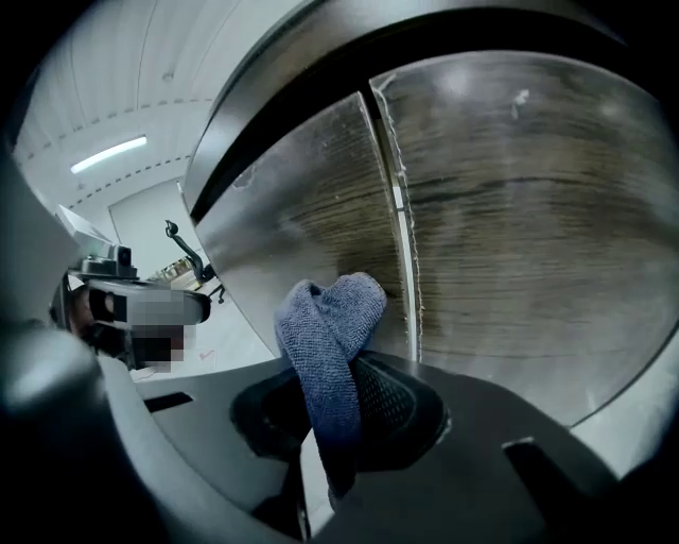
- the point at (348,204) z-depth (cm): 9.8
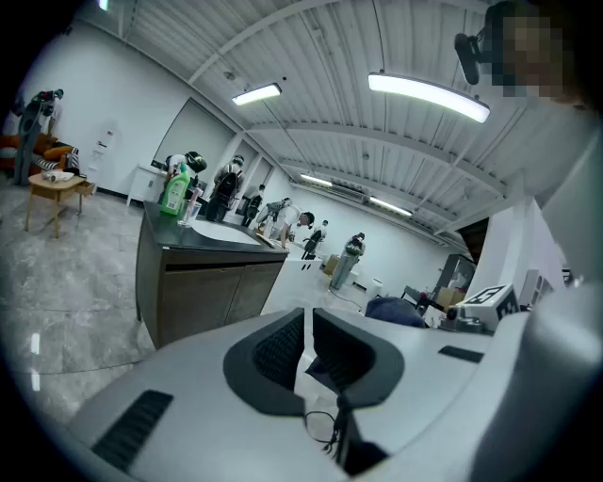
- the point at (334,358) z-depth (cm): 7.3
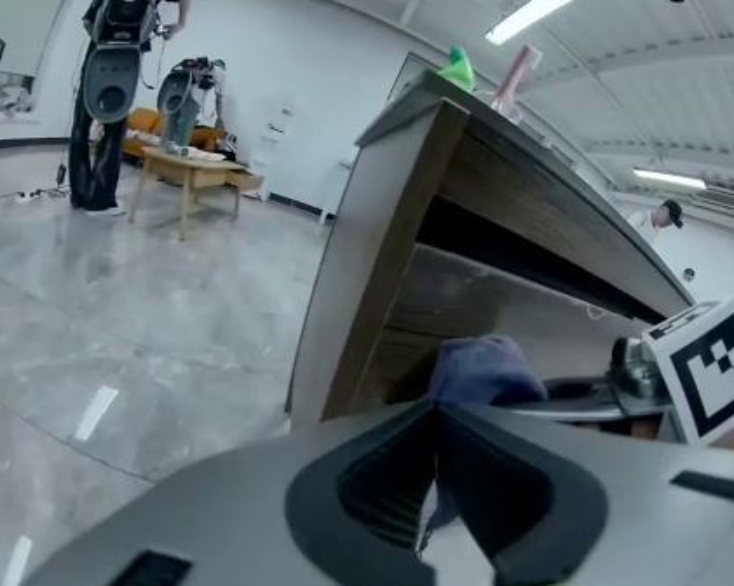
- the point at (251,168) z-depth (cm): 292.2
